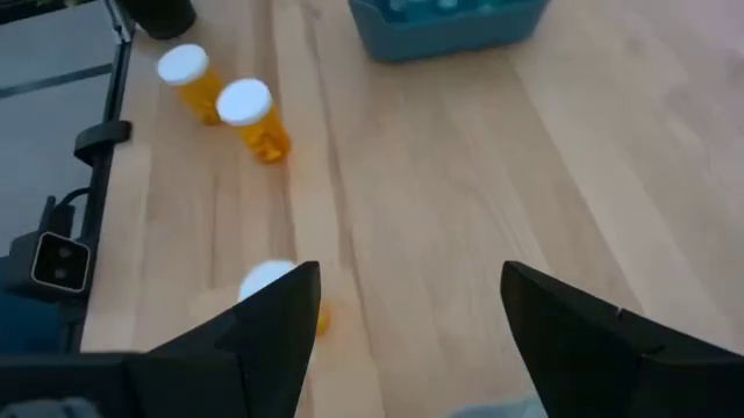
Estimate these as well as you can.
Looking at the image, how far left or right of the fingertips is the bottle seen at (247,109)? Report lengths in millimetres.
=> Left: 112 mm
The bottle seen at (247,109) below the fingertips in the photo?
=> No
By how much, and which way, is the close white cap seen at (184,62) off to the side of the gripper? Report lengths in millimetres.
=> Left: 182 mm
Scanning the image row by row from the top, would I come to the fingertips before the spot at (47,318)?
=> Yes
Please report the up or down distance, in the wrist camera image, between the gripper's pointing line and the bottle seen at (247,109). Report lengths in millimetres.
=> Up: 26 mm
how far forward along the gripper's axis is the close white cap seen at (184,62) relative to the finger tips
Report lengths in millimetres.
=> Roughly 265 mm
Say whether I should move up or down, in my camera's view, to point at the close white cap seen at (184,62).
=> Up
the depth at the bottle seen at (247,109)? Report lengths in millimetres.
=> Roughly 300 mm
